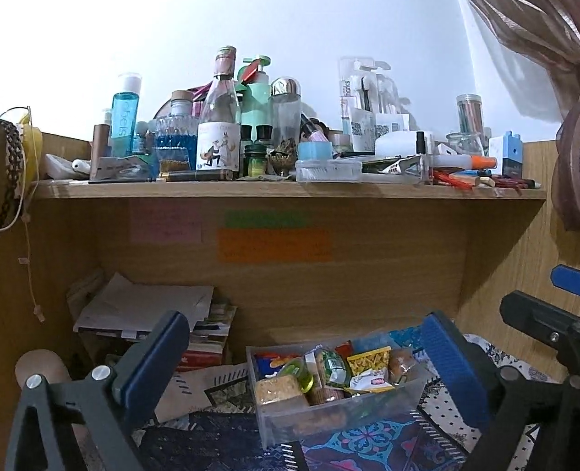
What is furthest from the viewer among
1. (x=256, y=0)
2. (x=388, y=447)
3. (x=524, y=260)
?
(x=256, y=0)

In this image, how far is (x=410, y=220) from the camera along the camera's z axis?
20.37 inches

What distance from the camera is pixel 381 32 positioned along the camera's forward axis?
0.46 metres

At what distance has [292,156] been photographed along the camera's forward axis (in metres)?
0.34

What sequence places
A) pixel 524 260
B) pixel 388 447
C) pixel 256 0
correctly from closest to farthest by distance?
pixel 388 447 → pixel 524 260 → pixel 256 0

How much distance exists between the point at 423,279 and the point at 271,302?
320 millimetres

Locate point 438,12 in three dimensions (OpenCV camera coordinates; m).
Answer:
(0.353, -0.546, 0.450)

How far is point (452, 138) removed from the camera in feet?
1.30

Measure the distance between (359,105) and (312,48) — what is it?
0.16m

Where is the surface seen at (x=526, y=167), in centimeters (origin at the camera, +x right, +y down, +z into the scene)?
(40.6, -11.8, 34.7)

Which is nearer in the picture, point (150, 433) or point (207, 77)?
point (150, 433)

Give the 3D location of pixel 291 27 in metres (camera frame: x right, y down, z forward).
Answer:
(-0.004, -0.407, 0.441)

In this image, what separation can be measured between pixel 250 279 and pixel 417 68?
0.56 metres

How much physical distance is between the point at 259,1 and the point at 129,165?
0.42m

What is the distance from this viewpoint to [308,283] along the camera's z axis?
1.713 feet

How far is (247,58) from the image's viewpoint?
391 mm

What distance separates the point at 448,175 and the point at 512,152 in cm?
18.5

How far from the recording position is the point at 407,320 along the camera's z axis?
55.8 centimetres

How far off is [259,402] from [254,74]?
0.46 metres

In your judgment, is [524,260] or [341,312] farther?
[341,312]

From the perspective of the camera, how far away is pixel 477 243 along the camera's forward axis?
498 mm

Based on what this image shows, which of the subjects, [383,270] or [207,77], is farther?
[383,270]

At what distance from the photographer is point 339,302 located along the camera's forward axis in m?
0.54
